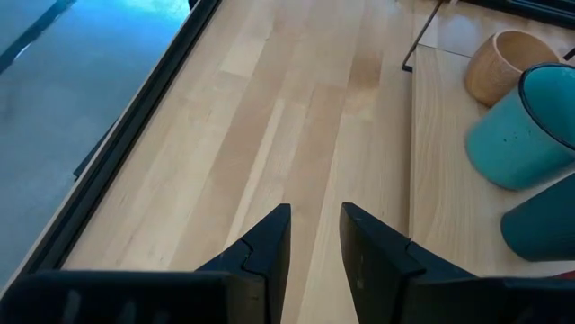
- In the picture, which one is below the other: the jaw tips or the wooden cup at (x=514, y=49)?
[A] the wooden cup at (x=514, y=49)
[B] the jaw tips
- [B]
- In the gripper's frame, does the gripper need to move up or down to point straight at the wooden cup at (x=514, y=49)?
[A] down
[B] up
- [B]
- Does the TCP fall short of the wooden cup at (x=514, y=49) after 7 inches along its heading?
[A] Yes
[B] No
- [A]
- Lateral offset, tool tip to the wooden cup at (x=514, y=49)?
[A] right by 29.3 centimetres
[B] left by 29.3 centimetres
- [A]
